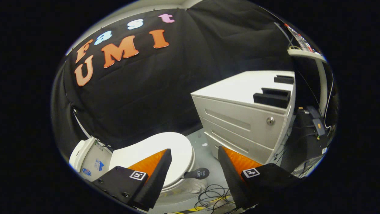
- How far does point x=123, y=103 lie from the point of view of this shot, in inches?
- It's 36.8 in away.
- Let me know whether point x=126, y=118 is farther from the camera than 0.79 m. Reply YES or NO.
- YES
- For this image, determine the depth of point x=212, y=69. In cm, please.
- About 118.9 cm from the camera.
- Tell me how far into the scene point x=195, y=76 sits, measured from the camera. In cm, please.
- 120.7 cm, roughly.
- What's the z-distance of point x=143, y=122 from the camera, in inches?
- 44.2 in or so.
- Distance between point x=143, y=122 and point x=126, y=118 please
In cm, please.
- Roughly 23.1 cm in a straight line.
